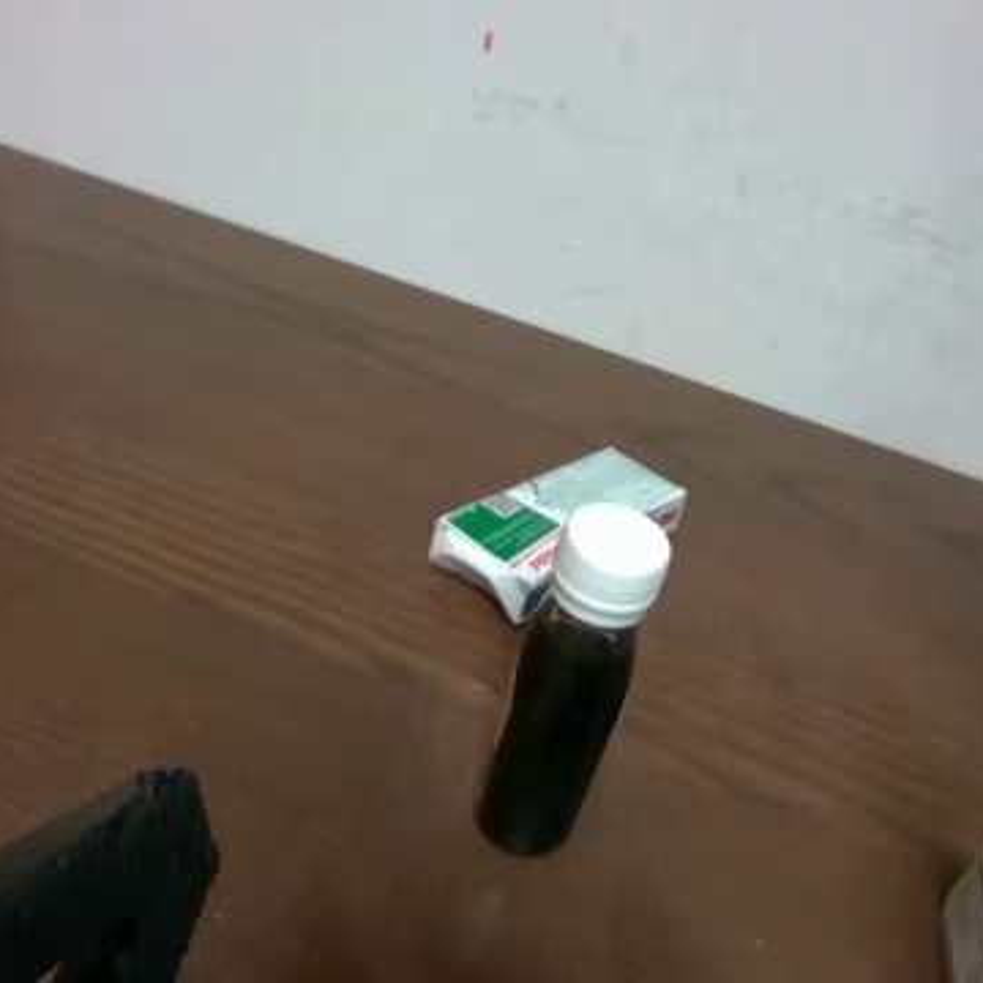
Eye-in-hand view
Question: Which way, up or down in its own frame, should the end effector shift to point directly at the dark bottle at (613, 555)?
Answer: down

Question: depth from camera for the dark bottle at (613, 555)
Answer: about 23.0 centimetres

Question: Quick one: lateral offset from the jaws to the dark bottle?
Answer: 0.1 centimetres right

